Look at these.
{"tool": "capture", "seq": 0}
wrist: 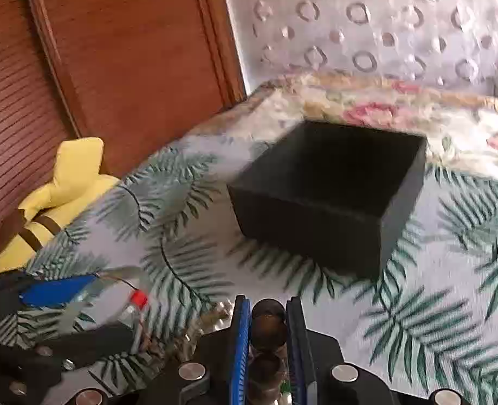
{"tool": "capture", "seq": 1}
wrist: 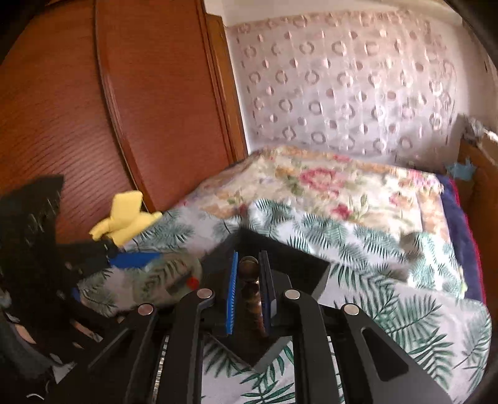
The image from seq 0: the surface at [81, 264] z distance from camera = 32.0 centimetres.
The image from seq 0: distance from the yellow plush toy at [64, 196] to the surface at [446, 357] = 69.1 centimetres.
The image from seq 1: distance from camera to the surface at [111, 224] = 52.8 centimetres.
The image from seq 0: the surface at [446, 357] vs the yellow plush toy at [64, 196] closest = The surface at [446, 357].
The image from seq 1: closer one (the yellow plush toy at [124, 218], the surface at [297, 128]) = The yellow plush toy at [124, 218].
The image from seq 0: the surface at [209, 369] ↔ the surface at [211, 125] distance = 112.3 centimetres.
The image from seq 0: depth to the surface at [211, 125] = 114.9 centimetres.
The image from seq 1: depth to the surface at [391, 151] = 142.2 centimetres.
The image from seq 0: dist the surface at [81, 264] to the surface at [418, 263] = 31.9 centimetres.
